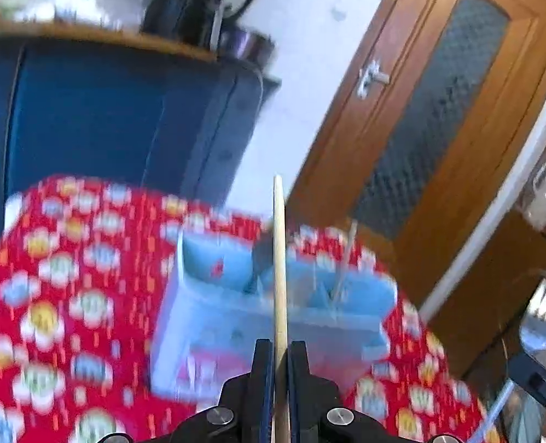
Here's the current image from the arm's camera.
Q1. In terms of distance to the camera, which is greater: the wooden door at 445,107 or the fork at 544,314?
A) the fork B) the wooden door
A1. B)

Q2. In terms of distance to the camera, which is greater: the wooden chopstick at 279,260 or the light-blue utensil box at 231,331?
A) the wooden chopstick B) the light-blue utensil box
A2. B)

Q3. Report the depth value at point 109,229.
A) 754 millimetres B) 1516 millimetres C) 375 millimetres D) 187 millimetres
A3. C)

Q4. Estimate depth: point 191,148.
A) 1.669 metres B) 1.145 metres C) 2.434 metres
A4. B)

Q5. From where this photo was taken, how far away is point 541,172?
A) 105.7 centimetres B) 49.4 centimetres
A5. A)

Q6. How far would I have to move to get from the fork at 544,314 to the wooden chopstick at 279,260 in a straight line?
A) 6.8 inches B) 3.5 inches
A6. A)

